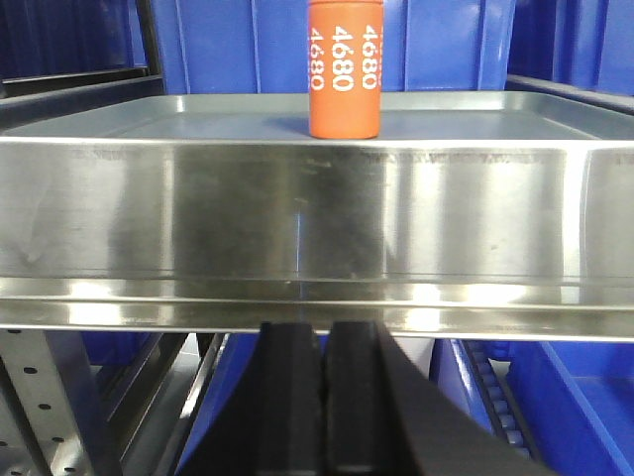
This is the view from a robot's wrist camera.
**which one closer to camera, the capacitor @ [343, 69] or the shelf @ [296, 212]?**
The shelf

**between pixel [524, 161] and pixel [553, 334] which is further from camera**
Pixel [553, 334]

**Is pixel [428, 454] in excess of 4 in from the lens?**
Nope

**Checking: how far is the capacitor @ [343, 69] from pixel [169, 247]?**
5.6 in

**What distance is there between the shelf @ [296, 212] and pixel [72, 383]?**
15.0 in

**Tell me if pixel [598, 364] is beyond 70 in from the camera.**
Nope

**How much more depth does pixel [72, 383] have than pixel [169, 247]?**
9.7 in

